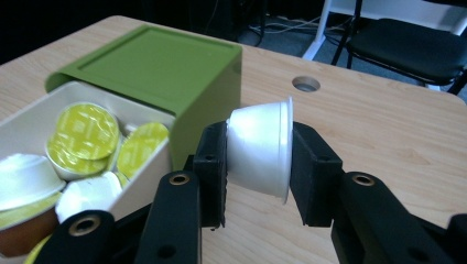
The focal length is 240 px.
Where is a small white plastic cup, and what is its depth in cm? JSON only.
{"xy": [260, 123], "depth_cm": 9.6}
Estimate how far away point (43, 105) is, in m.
0.212
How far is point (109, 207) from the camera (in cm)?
14.5
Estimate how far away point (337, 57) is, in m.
1.004
